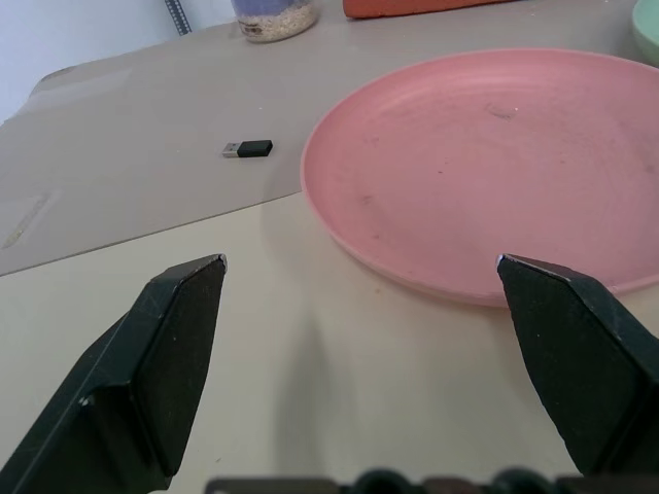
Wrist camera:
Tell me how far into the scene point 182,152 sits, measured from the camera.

Estimated at 31.3 centimetres.

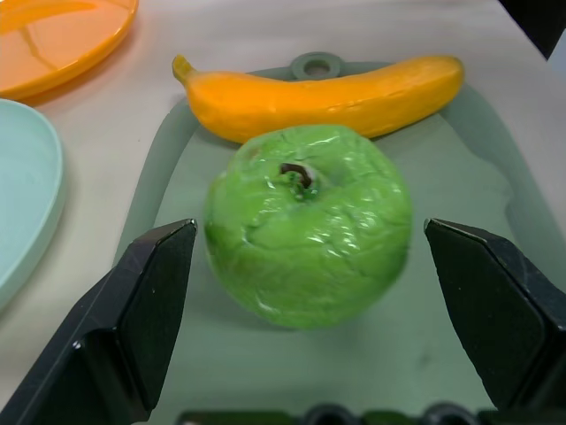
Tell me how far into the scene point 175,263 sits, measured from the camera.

Estimated at 8.9 centimetres.

